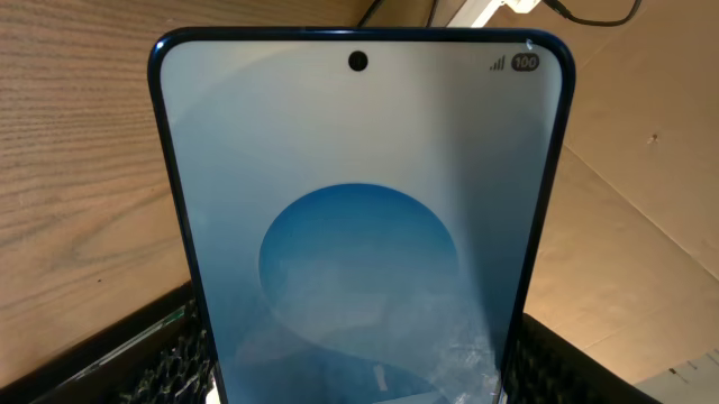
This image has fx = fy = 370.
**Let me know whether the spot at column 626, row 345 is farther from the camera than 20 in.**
yes

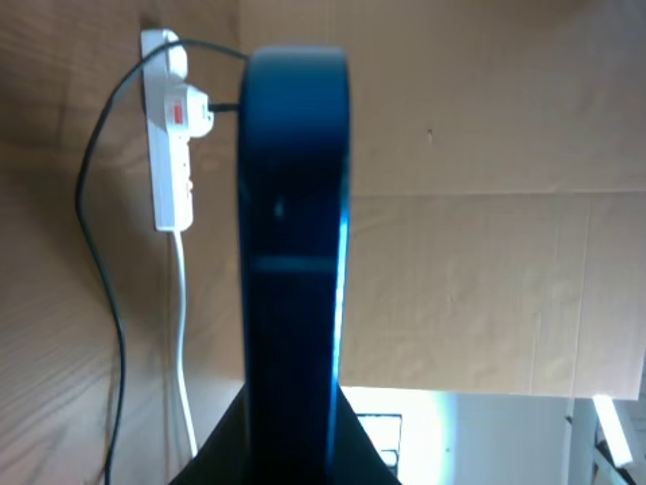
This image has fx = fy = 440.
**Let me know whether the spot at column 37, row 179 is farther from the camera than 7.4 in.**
yes

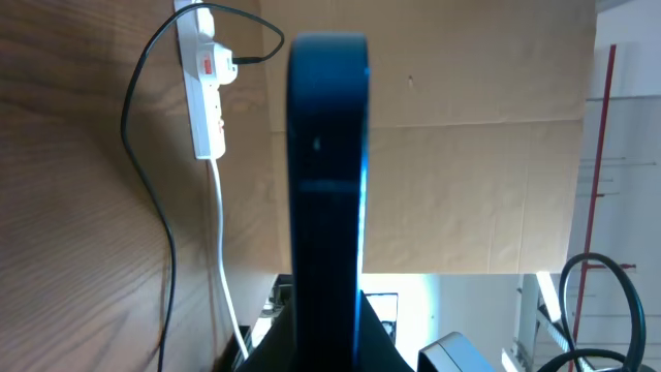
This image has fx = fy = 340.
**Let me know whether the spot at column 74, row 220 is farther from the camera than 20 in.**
no

